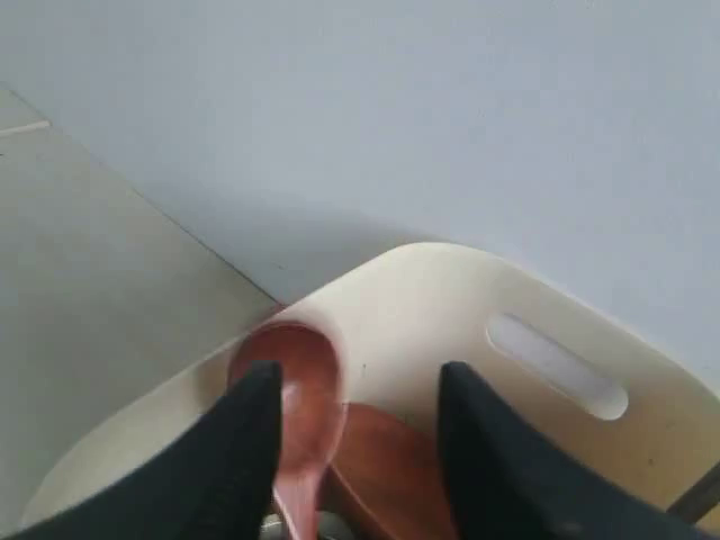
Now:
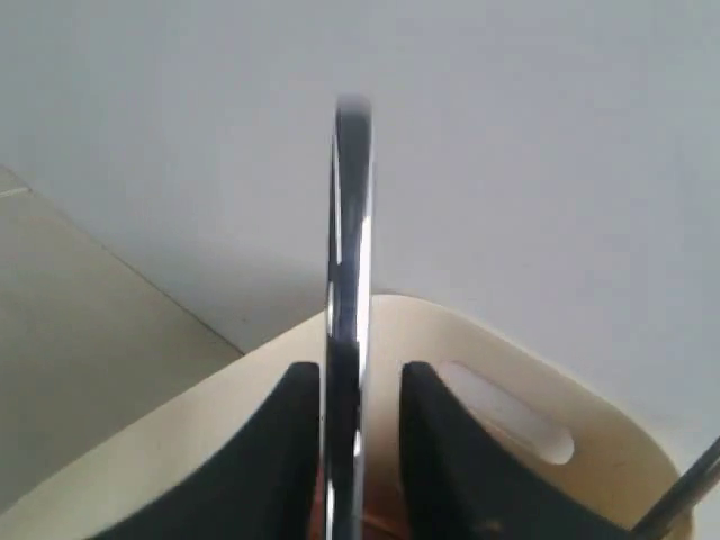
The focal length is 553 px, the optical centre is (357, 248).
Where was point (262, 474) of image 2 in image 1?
on the gripper
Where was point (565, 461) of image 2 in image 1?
[614, 417]
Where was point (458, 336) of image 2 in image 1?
[513, 290]
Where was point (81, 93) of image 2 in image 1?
[114, 27]
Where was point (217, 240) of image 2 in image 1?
[256, 185]
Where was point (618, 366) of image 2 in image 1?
[685, 324]
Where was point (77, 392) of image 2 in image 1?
[115, 332]
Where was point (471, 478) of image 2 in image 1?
on the gripper
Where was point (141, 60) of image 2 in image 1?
out of view
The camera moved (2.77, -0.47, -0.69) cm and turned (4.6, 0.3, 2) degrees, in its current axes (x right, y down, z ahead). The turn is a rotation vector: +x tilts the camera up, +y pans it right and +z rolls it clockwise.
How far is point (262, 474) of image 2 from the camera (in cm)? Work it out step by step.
Same point in image 1: it moves with the camera, so can't triangulate
Depth by eye ≈ 7.5 cm
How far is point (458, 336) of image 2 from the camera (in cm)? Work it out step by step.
Same point in image 1: (513, 290)
Lens distortion: small
Corrected for the turn = (513, 290) rotated by (-4.6, -0.3, -2) degrees = (513, 329)
Parallax in x = 513 − 458 = 55 px
Pixels from centre = 513 − 357 = 156 px
Depth = (focal length × move right − pixels from centre × move ahead) / parallax = (553 × 2.77 − 156 × (-0.69)) / 55 = (1531.81 − (-107.64)) / 55 = 1639.45 / 55 = 29.8 cm
